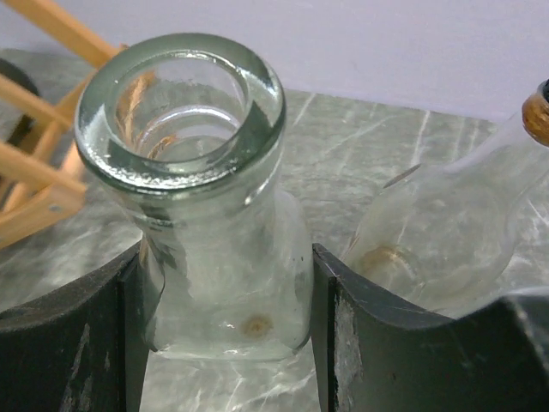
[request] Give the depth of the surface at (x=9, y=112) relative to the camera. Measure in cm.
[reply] 30.9
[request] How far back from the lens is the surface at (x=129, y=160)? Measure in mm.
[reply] 76
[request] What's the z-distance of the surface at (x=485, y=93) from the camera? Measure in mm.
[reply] 473
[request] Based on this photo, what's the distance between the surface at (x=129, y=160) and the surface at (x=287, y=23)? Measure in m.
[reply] 0.401
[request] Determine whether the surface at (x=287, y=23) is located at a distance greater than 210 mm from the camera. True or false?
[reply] True.
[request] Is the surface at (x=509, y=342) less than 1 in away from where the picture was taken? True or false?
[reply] False.
